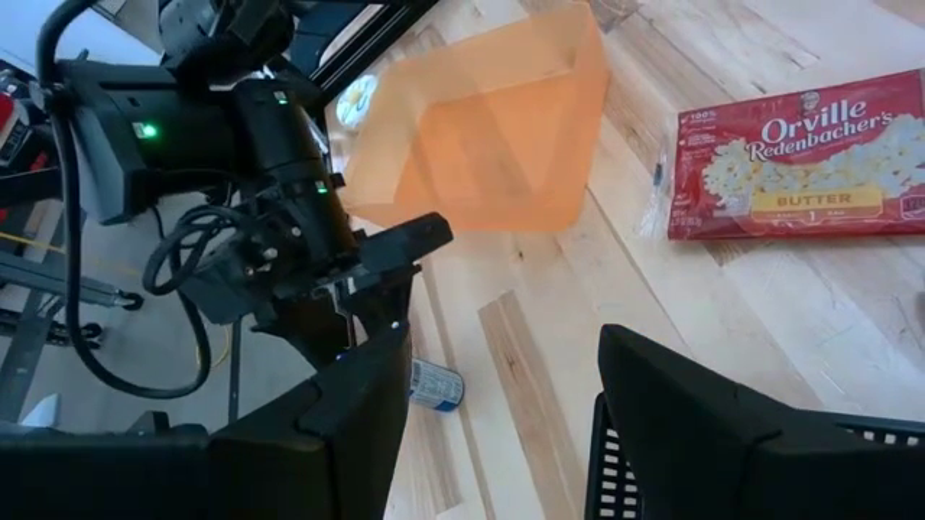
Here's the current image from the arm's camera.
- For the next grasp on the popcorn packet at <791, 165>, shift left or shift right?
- Right
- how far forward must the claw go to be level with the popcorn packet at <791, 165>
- Roughly 0.204 meters
